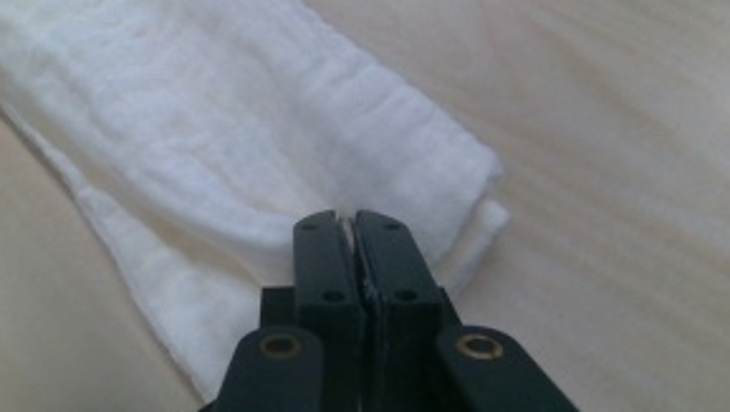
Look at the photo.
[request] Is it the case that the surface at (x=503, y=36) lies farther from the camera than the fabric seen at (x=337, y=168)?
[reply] yes
